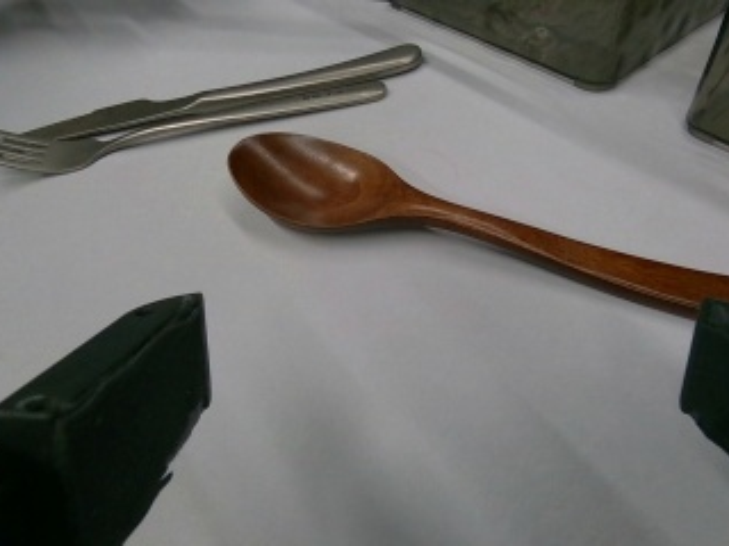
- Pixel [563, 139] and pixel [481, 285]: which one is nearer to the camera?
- pixel [481, 285]
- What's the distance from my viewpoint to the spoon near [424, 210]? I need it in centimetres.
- 16.0 cm
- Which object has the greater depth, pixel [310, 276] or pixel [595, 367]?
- pixel [310, 276]
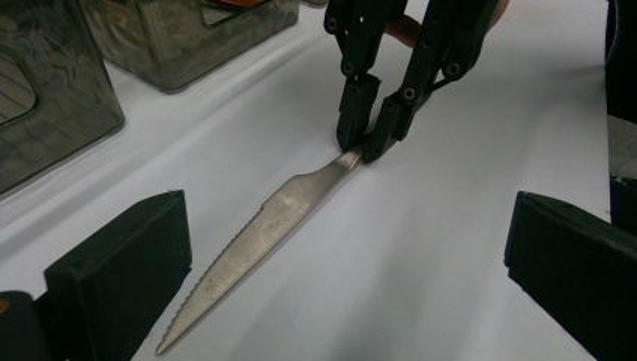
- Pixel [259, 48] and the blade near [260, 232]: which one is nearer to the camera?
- the blade near [260, 232]
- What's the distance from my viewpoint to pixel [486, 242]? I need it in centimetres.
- 16.4 cm
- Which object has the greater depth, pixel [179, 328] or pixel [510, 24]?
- pixel [510, 24]
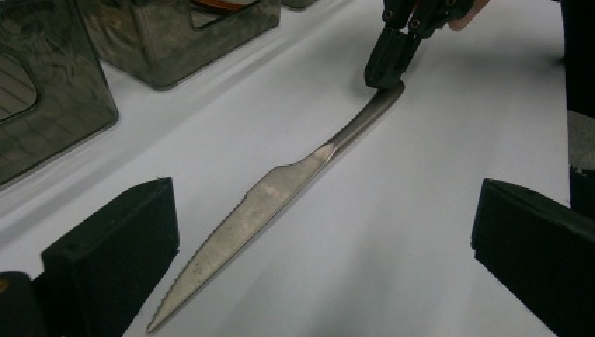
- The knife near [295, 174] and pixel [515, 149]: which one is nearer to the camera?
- the knife near [295, 174]
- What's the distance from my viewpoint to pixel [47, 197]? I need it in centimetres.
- 15.1 cm
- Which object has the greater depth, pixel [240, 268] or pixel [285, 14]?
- pixel [285, 14]
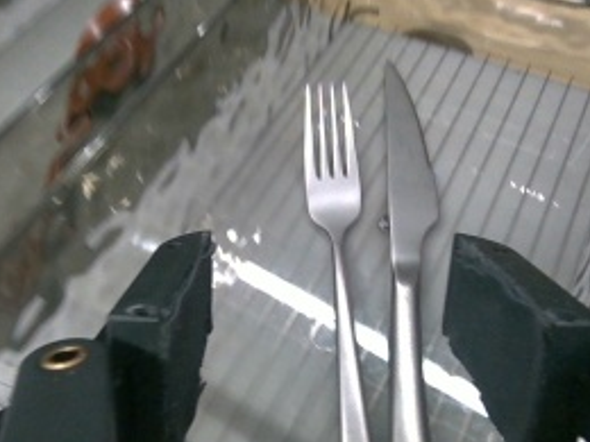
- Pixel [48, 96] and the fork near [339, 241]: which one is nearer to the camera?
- pixel [48, 96]
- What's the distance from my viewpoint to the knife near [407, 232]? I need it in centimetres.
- 20.7 cm
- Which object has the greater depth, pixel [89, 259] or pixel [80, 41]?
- pixel [80, 41]
